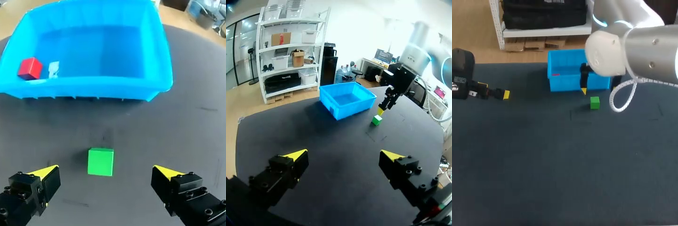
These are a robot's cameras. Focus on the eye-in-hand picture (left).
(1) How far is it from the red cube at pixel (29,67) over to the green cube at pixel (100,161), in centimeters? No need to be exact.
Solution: 17 cm
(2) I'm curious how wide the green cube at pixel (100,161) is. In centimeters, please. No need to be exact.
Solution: 3 cm
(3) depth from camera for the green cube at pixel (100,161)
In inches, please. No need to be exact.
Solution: 6 in
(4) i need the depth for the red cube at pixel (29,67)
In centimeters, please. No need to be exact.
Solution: 16 cm
